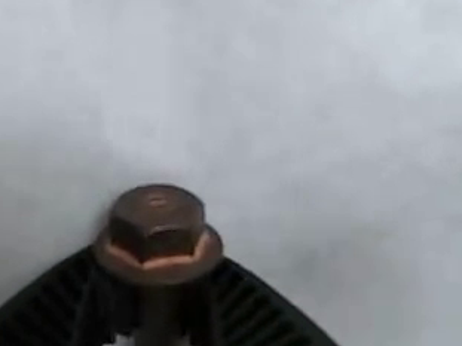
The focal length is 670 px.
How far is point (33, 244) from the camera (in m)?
0.136
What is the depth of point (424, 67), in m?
0.122
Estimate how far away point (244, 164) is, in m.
0.129
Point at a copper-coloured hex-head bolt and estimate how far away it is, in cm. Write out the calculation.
Location: (156, 241)
Opposite edges: (101, 234), (217, 234)
Span in the image = 217 - 101 = 116 px
Actual span ≈ 2.1 cm
Distance = focal length × actual span / span in the image = 670 × 2.1 / 116 = 12.1 cm
